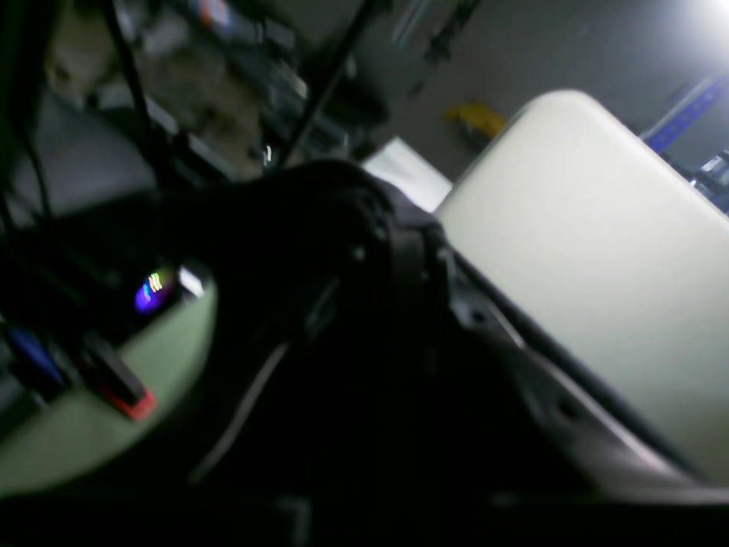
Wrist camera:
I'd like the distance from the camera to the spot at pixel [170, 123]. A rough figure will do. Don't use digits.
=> one hundred forty-three centimetres
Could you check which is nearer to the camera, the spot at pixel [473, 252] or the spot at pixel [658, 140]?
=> the spot at pixel [473, 252]
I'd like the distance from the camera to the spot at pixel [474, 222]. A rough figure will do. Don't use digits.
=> sixty-two centimetres
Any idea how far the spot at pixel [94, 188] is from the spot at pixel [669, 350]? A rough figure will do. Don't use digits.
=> seventy-nine centimetres
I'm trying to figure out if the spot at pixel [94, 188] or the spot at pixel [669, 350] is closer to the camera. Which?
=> the spot at pixel [94, 188]
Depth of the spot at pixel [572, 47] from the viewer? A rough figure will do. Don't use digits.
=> two hundred thirty centimetres
